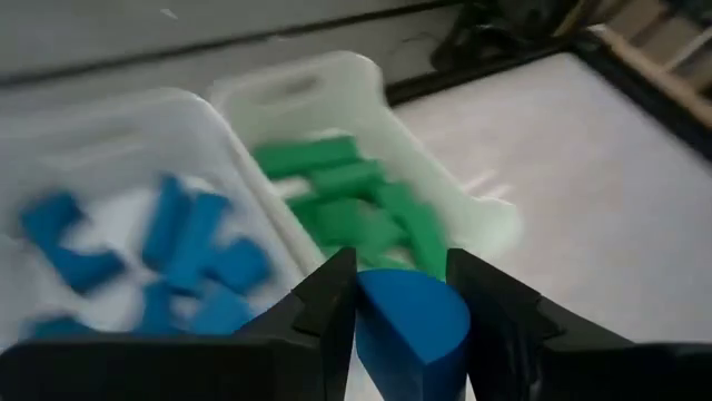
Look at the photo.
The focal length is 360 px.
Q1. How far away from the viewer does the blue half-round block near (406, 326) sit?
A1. about 0.079 meters

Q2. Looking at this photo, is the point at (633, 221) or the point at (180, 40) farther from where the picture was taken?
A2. the point at (180, 40)

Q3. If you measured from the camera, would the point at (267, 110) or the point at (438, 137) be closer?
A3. the point at (267, 110)

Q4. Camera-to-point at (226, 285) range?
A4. about 0.225 meters

